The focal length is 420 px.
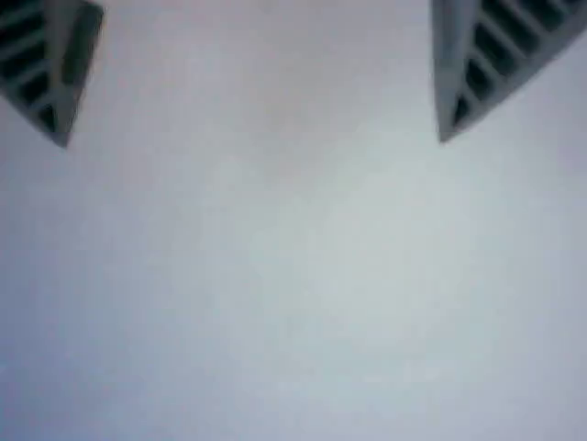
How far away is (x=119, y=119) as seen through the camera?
0.183 m

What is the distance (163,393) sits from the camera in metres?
0.152

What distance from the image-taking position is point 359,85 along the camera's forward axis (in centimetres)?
19.0

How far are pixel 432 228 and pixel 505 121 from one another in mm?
62

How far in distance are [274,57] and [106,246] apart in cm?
11.1

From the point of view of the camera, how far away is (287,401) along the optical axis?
15.2 centimetres

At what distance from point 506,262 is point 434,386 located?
57 millimetres

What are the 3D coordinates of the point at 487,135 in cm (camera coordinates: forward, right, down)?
(18.4, 9.0, -3.5)

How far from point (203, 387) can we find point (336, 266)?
0.220ft

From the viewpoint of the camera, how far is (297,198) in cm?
17.4

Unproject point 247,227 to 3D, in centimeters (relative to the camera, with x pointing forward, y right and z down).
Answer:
(17.0, -1.5, 0.5)

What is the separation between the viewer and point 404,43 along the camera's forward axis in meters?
0.197

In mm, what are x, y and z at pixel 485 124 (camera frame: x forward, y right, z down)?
(186, 90, -40)

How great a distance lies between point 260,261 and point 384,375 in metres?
0.063

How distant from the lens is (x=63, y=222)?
169 mm

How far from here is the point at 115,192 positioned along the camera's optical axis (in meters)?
0.173

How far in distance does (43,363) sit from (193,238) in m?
0.070

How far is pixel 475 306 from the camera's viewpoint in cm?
16.3
